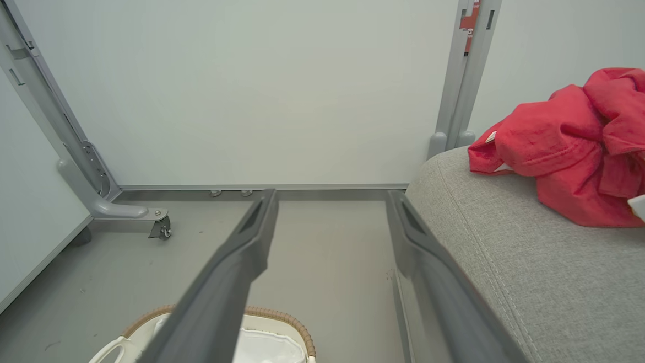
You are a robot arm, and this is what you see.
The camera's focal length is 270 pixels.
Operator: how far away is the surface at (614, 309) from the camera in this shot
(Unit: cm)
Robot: Roughly 18.8 cm from the viewpoint.
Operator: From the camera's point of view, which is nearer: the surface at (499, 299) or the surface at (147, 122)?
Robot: The surface at (499, 299) is nearer.
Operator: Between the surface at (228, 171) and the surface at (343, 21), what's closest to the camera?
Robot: The surface at (343, 21) is closer.
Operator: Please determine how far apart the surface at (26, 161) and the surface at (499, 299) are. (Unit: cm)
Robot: They're about 88.2 cm apart.
